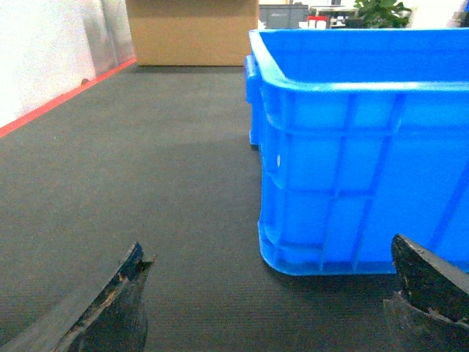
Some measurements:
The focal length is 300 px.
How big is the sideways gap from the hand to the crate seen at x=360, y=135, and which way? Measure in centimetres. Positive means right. 6.8
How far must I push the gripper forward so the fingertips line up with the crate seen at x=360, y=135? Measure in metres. 0.103
